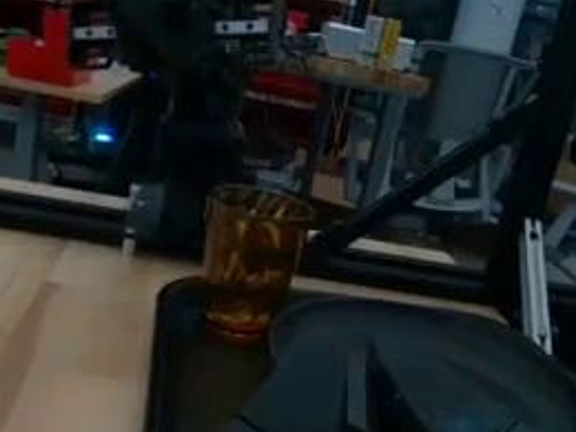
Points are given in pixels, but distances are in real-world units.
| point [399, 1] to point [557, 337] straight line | 445.8 centimetres |
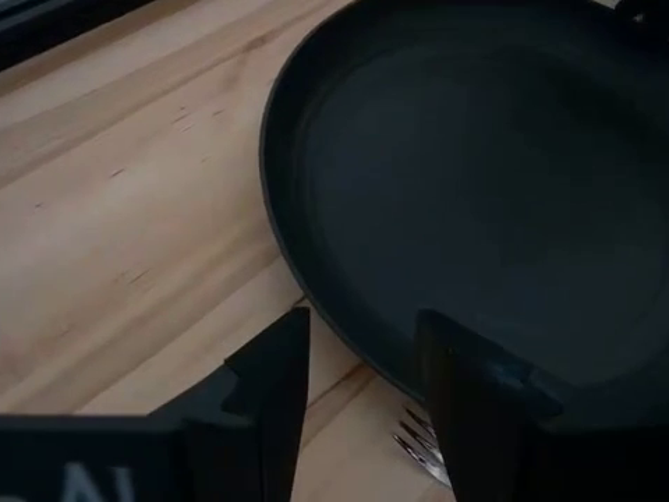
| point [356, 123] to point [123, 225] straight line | 12.1 centimetres |
